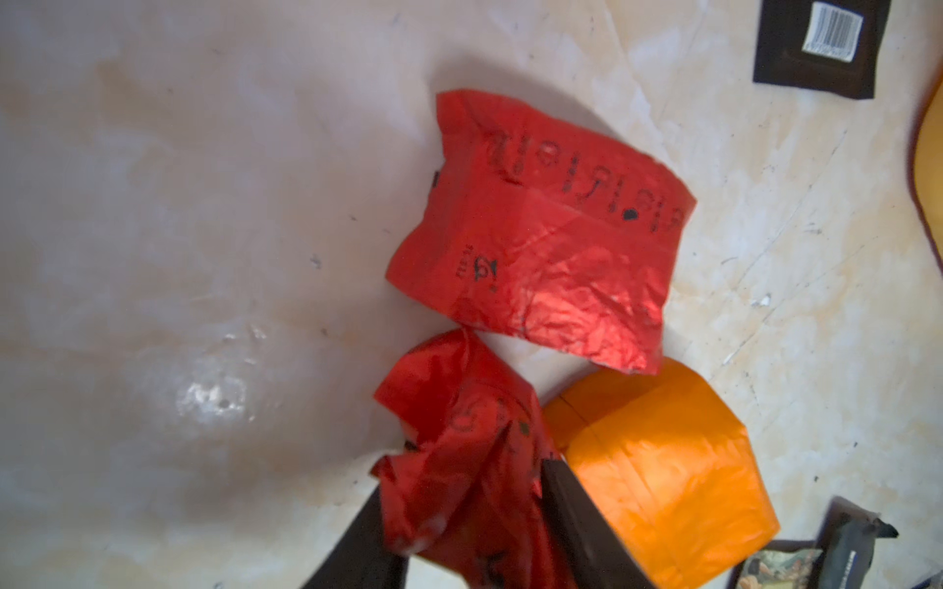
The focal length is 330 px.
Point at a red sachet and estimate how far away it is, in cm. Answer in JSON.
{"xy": [538, 252], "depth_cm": 8.4}
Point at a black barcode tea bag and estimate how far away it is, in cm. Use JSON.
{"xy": [820, 40], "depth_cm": 14.1}
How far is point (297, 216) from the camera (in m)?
0.09
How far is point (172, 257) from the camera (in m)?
0.08
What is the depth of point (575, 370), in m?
0.13
